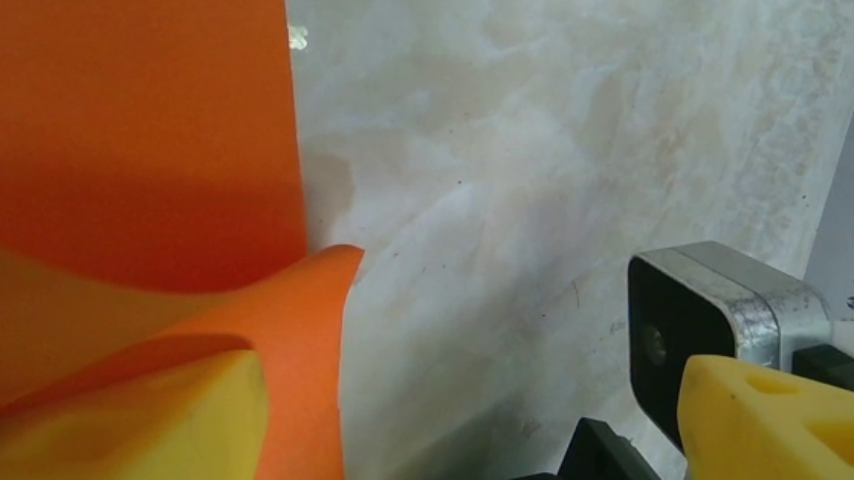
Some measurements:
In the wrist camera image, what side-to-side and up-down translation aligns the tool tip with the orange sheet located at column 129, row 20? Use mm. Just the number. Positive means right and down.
-39, -57
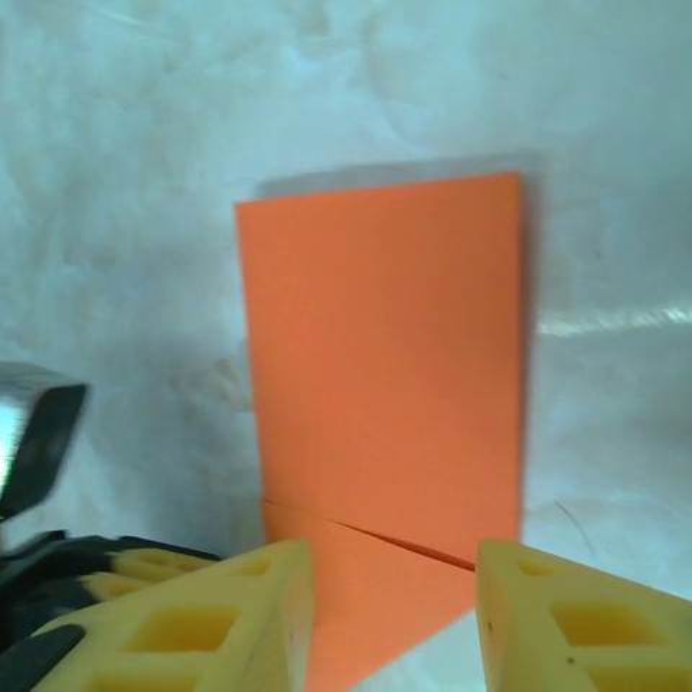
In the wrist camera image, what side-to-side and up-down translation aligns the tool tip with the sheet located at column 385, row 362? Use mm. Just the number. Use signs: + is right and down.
-2, -2
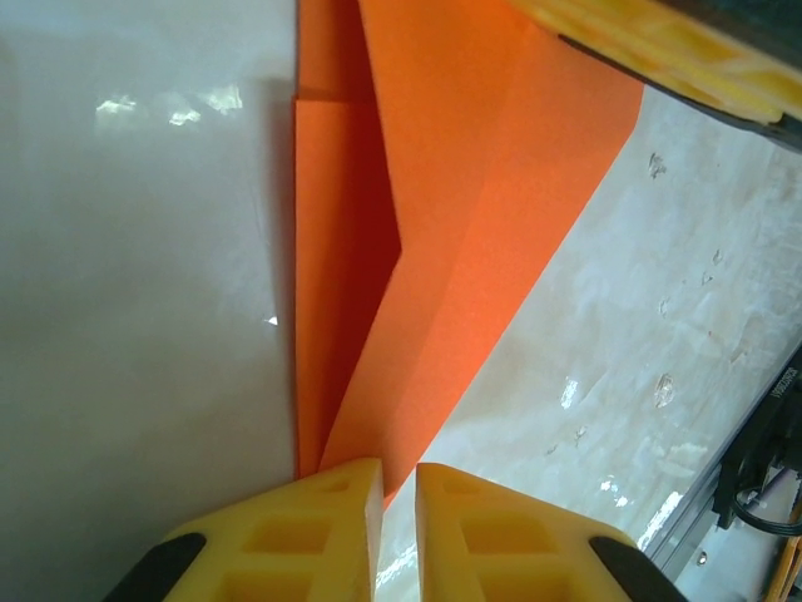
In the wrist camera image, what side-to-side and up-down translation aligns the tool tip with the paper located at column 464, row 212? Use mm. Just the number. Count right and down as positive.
12, -48
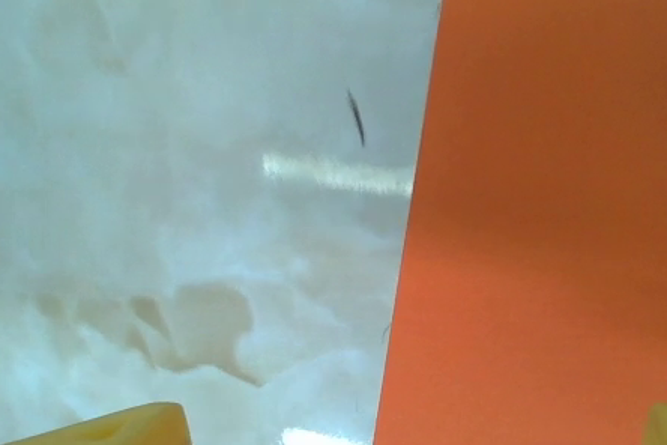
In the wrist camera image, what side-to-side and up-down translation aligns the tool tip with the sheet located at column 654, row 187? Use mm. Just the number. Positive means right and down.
50, -22
